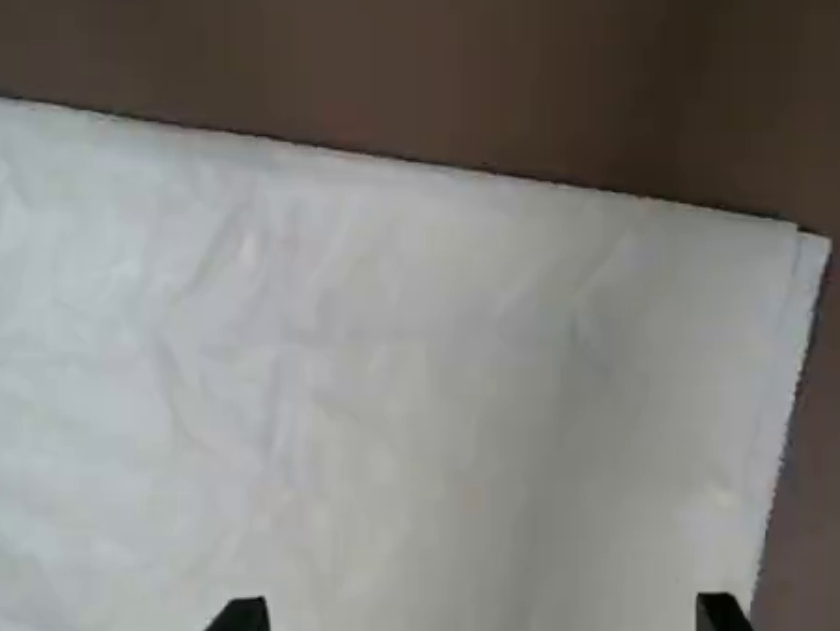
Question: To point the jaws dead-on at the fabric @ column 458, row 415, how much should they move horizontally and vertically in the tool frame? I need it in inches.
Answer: 1.6 in to the left, then 1.3 in down

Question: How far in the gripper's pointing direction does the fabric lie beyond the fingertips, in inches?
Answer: 13.2 in

